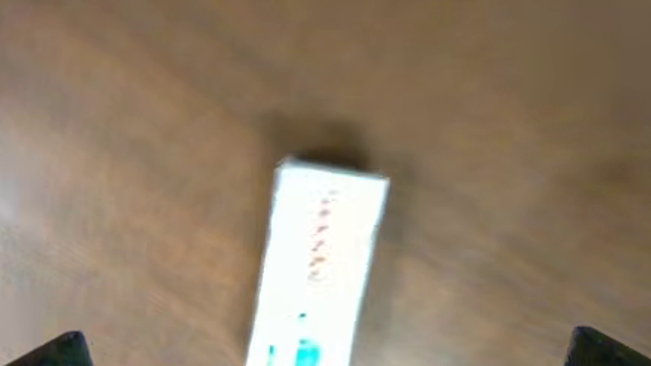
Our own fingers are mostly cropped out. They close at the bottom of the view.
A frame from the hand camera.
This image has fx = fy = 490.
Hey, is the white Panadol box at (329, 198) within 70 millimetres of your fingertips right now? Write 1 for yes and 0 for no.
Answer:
0
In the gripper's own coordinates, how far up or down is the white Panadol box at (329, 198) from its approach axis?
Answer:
down by 36 millimetres
